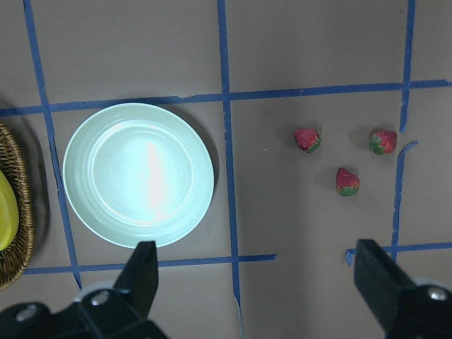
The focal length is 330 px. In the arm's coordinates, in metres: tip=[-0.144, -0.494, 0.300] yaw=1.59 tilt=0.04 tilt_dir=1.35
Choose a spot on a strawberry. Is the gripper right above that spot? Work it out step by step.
Strawberry: at (308, 138)
Where the gripper would land: (237, 150)
Error right in the picture ~ 0.091 m
Error up in the picture ~ 0.017 m
Picture right, in the arm's axes = (cos(yaw), sin(yaw)) = (cos(1.59), sin(1.59)) = (-0.019, 1.000)
Picture up, in the arm's axes = (-sin(yaw), cos(yaw)) = (-1.000, -0.019)
Move = error right * picture right + error up * picture up = 0.091 * (-0.019, 1.000) + 0.017 * (-1.000, -0.019) = (-0.019, 0.091) m
New position = tip + move = (-0.144, -0.494) + (-0.019, 0.091) = (-0.163, -0.403) m
Distance to move = sqrt((-0.019)**2 + 0.091**2) = 0.093 m
Lined up (within 0.02 m)? 0.093 >= 0.02, so no
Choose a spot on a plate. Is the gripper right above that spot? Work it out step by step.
Plate: at (138, 171)
Where the gripper would land: (237, 150)
Error right in the picture ~ -0.135 m
Error up in the picture ~ -0.024 m
Picture right, in the arm's axes = (cos(yaw), sin(yaw)) = (cos(1.59), sin(1.59)) = (-0.019, 1.000)
Picture up, in the arm's axes = (-sin(yaw), cos(yaw)) = (-1.000, -0.019)
Move = error right * picture right + error up * picture up = -0.135 * (-0.019, 1.000) + (-0.024) * (-1.000, -0.019) = (0.027, -0.135) m
New position = tip + move = (-0.144, -0.494) + (0.027, -0.135) = (-0.117, -0.629) m
Distance to move = sqrt(0.027**2 + (-0.135)**2) = 0.138 m
Lined up (within 0.02 m)? 0.138 >= 0.02, so no
